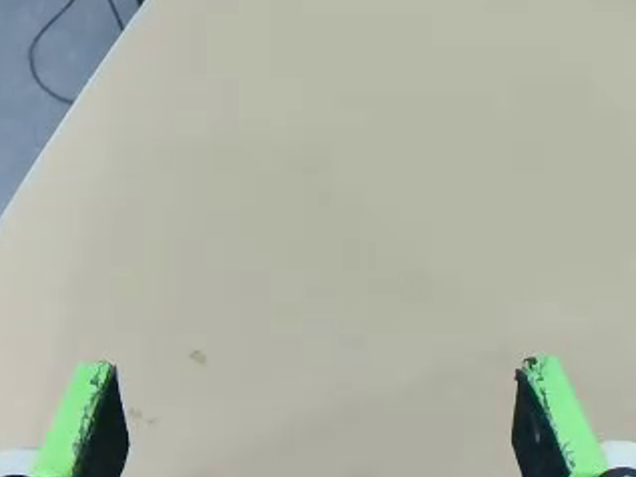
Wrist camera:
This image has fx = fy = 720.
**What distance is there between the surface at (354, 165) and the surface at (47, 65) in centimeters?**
125.1

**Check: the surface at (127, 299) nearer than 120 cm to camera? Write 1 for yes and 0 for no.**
1

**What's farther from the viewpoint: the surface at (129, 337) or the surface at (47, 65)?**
surface at (47, 65)

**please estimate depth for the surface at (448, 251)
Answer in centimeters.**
48.4

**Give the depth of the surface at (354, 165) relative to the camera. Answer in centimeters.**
50.5

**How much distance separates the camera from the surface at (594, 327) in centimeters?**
46.1

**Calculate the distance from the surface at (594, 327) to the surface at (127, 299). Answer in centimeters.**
32.3

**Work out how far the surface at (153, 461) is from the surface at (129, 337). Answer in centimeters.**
8.8

